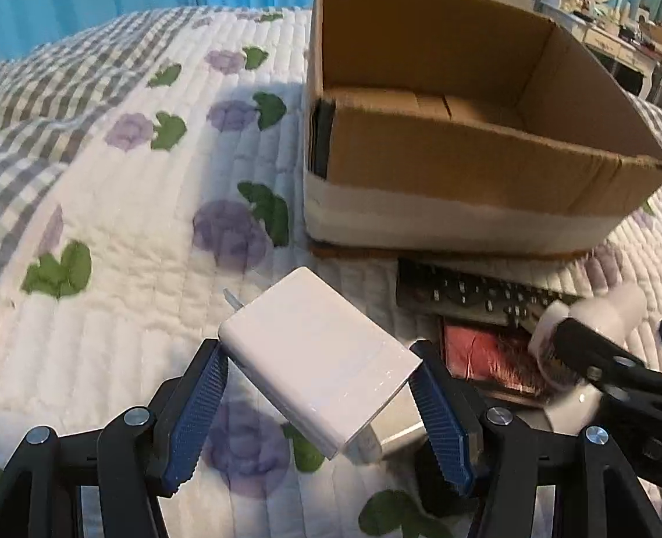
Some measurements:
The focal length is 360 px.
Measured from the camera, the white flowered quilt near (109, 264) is 0.150 meters away.
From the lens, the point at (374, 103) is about 0.287 meters away.
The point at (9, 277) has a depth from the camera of 0.106 meters.
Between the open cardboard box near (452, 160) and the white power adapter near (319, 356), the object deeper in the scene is the open cardboard box.
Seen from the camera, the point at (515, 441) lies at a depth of 0.066 meters.
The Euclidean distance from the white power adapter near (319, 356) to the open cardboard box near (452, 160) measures 0.095 meters.
